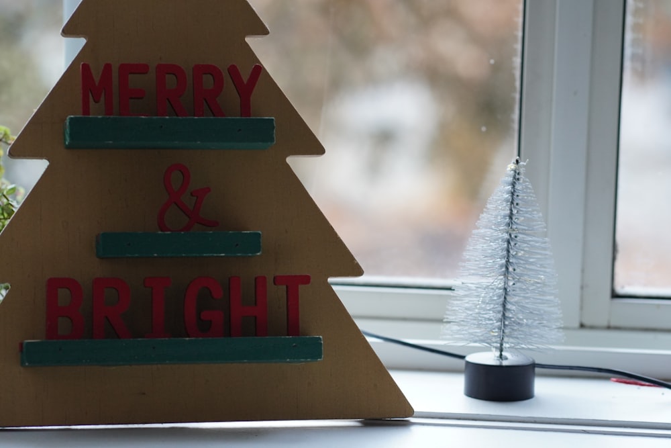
the spot at (580, 307) depth value (centimeters):
88
the silver bottle brush tree near (505, 294) depth (centimeters):
76
depth of the black round base near (498, 377) (centimeters):
76
